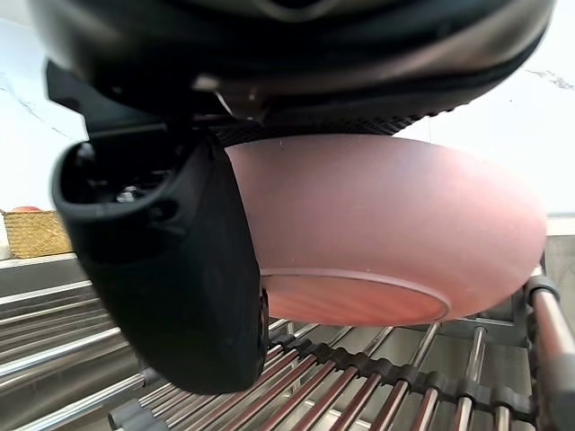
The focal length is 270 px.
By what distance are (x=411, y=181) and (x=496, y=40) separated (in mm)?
45

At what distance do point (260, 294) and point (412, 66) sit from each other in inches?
3.00

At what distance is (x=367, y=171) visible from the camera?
0.083m

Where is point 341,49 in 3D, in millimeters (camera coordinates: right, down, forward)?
(10, -35, 57)

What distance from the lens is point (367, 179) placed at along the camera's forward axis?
84 millimetres

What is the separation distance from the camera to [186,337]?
64mm

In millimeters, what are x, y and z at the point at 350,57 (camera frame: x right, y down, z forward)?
(12, -34, 57)

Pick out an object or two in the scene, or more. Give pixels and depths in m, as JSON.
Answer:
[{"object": "pink shallow bowl", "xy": [386, 216], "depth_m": 0.090}]

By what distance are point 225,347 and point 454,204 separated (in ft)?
0.281

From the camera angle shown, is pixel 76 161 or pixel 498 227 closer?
pixel 76 161

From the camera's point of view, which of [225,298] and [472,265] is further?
[472,265]

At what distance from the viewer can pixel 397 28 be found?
5.3cm

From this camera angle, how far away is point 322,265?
95 millimetres

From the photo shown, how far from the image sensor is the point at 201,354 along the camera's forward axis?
0.232 ft

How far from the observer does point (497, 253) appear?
0.114 m

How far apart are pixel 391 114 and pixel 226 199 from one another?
4.2 centimetres

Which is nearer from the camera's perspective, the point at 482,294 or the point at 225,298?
the point at 225,298

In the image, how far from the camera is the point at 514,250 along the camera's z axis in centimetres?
11.6
